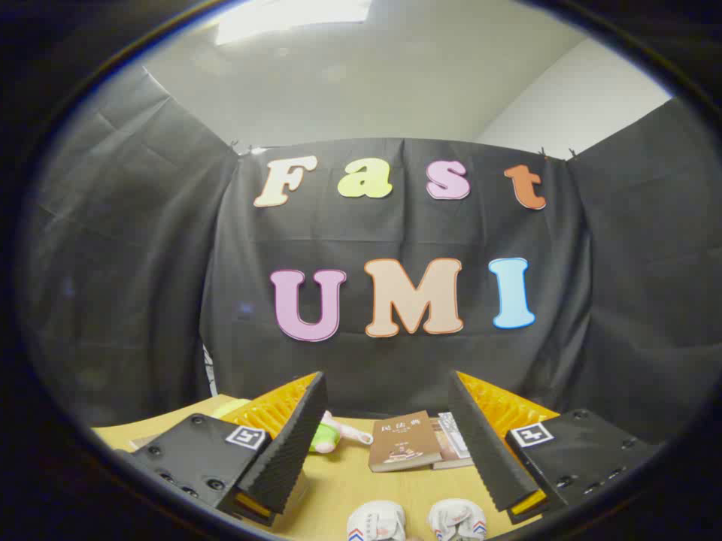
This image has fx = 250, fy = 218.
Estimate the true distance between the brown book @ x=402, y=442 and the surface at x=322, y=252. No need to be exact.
845 millimeters.
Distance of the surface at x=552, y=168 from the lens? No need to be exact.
942 millimeters.
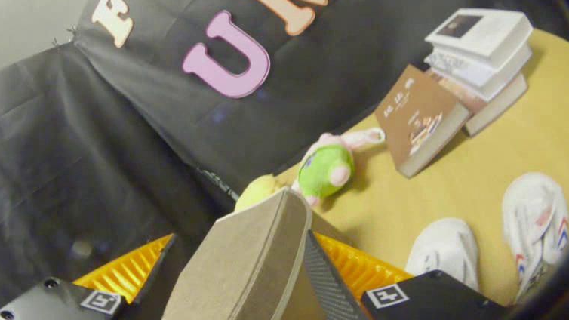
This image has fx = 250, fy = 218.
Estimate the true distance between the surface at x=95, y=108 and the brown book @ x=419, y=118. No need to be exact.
1213 millimeters.
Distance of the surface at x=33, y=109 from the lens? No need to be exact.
618 millimeters.
